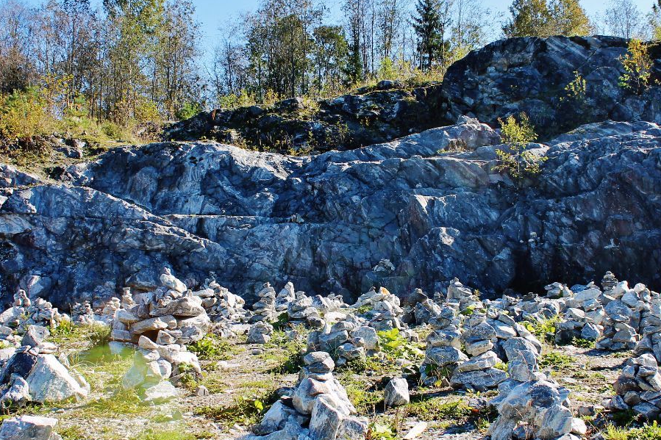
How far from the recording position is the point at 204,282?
15.3 m

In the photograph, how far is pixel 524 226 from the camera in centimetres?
1555

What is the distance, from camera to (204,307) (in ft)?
35.4

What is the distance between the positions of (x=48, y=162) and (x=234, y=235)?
654 cm

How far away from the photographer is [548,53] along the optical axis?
22019 millimetres

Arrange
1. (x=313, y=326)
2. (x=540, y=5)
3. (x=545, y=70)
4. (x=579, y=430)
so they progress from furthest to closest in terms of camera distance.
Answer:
(x=540, y=5) → (x=545, y=70) → (x=313, y=326) → (x=579, y=430)

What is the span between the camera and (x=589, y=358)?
22.9ft

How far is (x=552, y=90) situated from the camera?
21417mm

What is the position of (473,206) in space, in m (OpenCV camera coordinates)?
(4.14, -0.40, 16.15)

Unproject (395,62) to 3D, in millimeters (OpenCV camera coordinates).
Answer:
(3486, -8357, 29993)

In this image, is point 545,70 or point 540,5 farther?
point 540,5

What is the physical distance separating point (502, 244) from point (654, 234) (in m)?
3.90

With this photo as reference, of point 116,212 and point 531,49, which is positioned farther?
point 531,49

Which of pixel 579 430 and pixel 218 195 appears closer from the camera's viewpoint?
pixel 579 430

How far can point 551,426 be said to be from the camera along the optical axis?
381 cm

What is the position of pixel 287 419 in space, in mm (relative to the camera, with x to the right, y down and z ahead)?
(-316, 1462, 4118)

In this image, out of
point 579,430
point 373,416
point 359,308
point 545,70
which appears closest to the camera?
point 579,430

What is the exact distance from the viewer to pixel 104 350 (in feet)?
25.9

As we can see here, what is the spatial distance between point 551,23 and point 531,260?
23.9 metres

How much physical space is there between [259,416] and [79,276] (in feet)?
38.8

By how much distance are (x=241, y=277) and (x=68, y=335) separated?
628 centimetres

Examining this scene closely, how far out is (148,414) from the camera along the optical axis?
5278 millimetres

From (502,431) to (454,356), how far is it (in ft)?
6.67
